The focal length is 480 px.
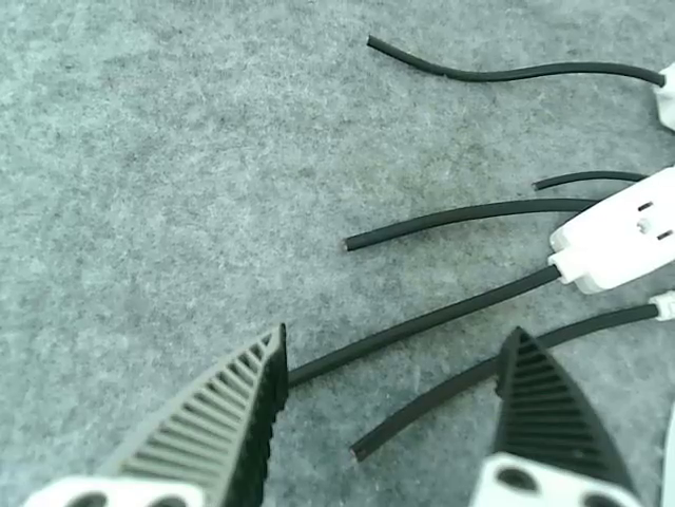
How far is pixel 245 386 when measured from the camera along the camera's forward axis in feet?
0.329

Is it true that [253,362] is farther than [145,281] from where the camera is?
No

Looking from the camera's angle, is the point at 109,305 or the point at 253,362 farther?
the point at 109,305

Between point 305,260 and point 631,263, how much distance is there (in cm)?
11.8

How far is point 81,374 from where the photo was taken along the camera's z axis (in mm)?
156

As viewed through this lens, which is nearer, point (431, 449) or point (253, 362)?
point (253, 362)

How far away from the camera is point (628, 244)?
17.4cm

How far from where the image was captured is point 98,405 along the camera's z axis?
0.156m

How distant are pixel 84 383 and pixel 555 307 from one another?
6.66 inches

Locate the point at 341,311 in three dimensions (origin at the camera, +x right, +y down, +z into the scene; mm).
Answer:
(5, 22, 173)

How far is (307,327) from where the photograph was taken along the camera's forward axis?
170 mm

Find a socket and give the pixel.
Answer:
[617, 238]

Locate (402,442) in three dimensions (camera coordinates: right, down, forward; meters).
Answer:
(0.026, 0.066, 0.166)

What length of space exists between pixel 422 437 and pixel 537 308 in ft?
0.213

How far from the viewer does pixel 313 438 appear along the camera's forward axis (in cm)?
16.1

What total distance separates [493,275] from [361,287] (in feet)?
0.169

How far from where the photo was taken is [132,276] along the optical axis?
164 mm

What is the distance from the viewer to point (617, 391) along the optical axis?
18.0cm
